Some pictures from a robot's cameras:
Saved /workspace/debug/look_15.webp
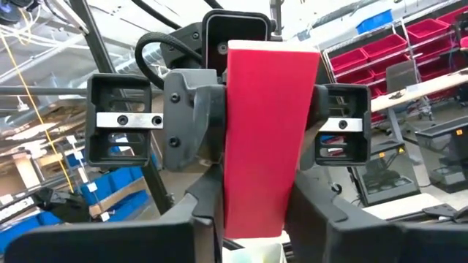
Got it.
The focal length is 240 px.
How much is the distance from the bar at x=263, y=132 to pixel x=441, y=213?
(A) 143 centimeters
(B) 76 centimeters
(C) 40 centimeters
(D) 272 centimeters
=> B
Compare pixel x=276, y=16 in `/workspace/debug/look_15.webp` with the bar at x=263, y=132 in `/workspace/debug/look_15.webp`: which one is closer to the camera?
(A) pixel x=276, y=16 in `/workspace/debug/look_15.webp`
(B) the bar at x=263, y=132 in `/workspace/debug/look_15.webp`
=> B
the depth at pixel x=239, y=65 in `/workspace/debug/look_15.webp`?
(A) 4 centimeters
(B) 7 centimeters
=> B
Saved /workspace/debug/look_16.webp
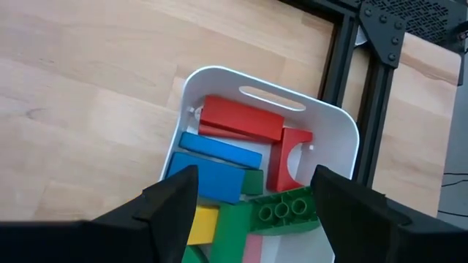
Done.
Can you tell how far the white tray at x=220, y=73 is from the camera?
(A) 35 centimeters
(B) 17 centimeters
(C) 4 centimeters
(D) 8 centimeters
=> B
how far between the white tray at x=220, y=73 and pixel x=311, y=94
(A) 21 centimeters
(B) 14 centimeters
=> B
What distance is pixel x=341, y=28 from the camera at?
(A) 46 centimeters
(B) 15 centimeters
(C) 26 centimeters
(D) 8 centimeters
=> C
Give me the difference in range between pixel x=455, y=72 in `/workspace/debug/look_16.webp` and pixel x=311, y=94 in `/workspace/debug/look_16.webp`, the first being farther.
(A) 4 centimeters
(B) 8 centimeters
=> A
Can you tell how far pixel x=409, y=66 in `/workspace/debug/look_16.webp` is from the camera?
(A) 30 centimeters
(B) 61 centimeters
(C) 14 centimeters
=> A
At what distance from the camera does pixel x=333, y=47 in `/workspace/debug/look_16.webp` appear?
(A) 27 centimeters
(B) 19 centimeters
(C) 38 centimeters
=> A
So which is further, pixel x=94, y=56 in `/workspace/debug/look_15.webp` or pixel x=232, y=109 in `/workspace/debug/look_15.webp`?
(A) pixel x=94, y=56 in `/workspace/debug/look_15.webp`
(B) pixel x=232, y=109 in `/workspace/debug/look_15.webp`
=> A
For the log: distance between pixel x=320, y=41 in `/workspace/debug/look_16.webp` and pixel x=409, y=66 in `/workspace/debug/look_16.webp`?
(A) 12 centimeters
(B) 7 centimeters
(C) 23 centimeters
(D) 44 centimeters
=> A
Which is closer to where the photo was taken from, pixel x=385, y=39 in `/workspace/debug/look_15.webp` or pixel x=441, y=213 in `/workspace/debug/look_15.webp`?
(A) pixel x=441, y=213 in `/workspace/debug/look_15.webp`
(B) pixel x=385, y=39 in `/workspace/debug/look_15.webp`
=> A
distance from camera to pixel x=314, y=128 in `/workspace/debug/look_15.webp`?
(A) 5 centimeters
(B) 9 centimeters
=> B
